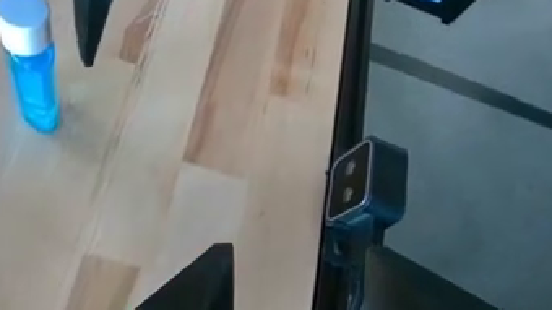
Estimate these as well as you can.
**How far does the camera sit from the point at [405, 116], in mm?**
Around 1606 mm.

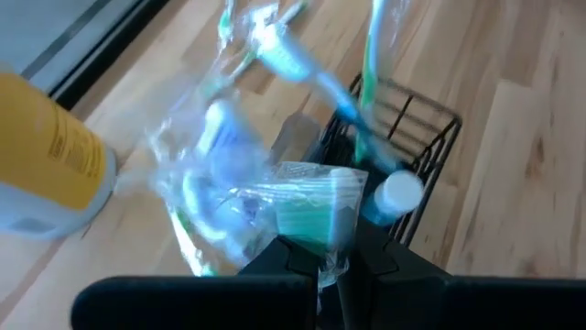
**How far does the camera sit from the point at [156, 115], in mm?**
Around 314 mm.

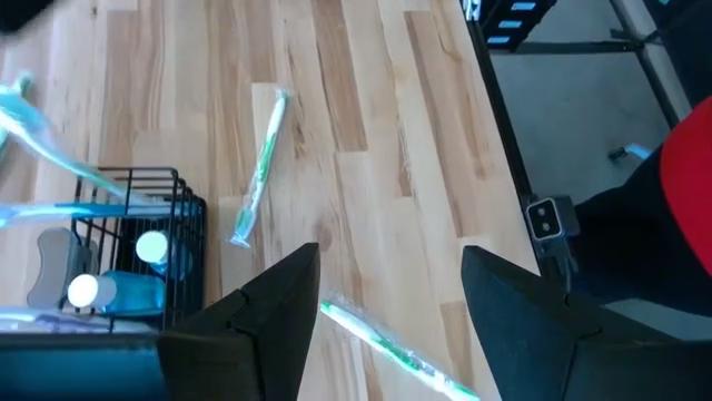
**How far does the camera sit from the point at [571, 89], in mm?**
Around 1701 mm.

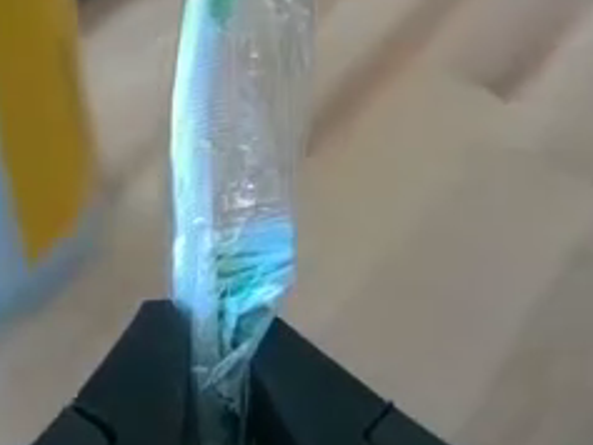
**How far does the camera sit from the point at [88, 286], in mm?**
Around 257 mm.

